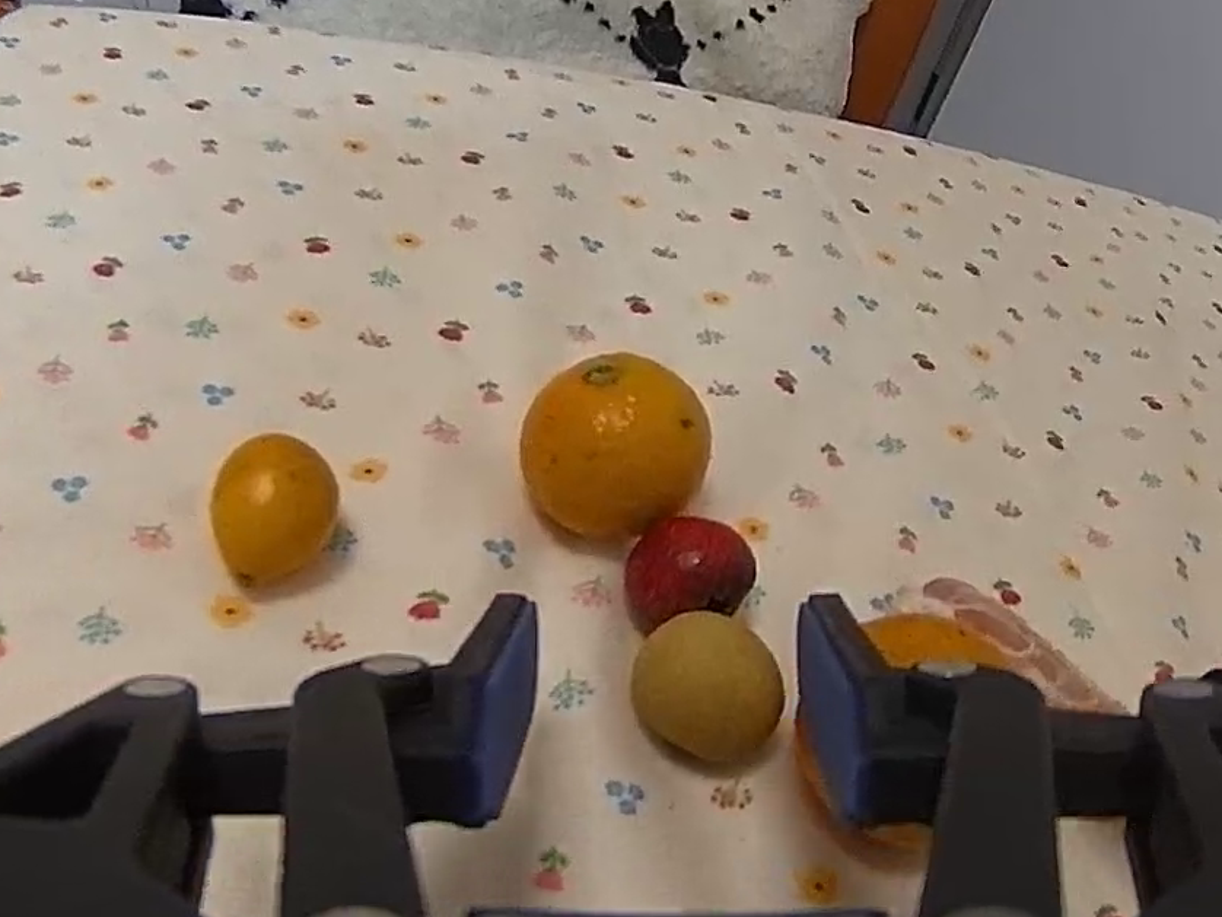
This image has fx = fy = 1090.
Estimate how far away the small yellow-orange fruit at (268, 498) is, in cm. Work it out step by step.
Actual span ~ 2.7 cm
Opposite edges: (240, 443), (306, 574)
Apparent span = sqrt((306 - 240)**2 + (574 - 443)**2) = 147 px
Depth = focal length * actual span / apparent span = 1090 * 2.7 / 147 = 20.0 cm
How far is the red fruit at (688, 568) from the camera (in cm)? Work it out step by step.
Actual span ~ 2.6 cm
Opposite edges: (624, 583), (753, 553)
Apparent span = sqrt((753 - 624)**2 + (583 - 553)**2) = 132 px
Depth = focal length * actual span / apparent span = 1090 * 2.6 / 132 = 21.5 cm
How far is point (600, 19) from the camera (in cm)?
68.4
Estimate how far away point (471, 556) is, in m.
0.21
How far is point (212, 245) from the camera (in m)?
0.26
